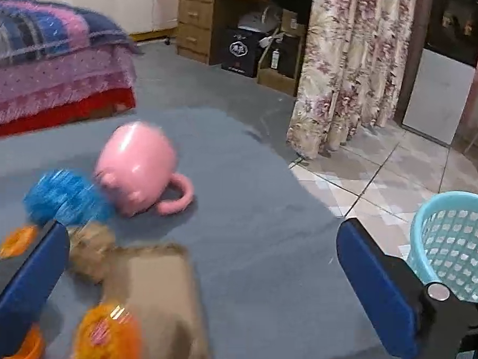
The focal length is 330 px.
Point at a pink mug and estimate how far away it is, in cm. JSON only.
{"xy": [135, 169], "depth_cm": 30.4}
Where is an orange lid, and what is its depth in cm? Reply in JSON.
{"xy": [31, 351], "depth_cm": 17.2}
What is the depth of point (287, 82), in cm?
201.2
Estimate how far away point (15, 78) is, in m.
1.004
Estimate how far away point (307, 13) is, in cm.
156.9
